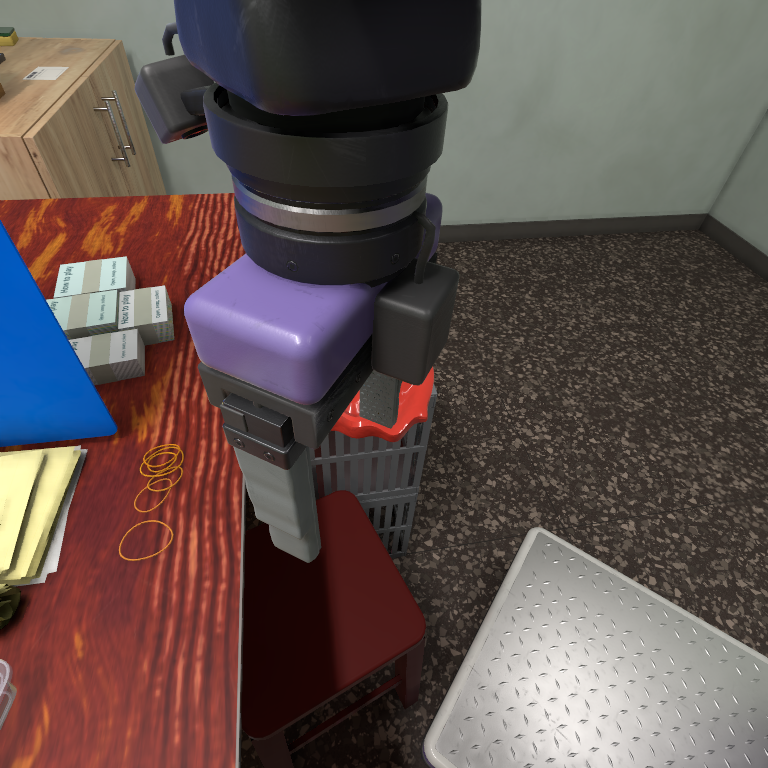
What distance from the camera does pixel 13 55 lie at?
132.0 cm

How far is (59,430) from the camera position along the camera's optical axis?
494 millimetres

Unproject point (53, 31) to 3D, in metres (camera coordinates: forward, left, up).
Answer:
(1.517, 1.076, 1.148)

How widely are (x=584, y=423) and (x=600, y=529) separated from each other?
385 millimetres

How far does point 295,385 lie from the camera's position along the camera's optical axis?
13.9 cm

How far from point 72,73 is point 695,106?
2.416m

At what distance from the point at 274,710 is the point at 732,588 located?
3.909 ft

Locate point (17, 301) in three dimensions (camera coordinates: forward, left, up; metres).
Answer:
(0.384, 0.302, 0.068)

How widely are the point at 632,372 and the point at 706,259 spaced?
110.0cm

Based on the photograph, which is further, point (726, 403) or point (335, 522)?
point (726, 403)

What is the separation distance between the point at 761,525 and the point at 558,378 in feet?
2.337

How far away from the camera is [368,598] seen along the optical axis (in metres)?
0.706

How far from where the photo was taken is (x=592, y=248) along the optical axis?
237.3 cm

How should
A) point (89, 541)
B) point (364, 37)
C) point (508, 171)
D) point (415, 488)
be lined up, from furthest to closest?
1. point (508, 171)
2. point (415, 488)
3. point (89, 541)
4. point (364, 37)

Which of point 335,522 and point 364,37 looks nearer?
point 364,37

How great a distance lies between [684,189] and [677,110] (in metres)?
0.440

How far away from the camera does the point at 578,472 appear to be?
4.642 ft

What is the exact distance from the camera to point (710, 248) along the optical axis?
2.434 metres

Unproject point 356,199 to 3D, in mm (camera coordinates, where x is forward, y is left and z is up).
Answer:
(126, 7, 50)

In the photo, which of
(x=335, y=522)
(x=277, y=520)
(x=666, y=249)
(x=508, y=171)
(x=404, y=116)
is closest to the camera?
(x=404, y=116)

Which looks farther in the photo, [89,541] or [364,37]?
[89,541]

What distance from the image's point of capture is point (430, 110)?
0.496ft

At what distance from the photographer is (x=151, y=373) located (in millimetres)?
597
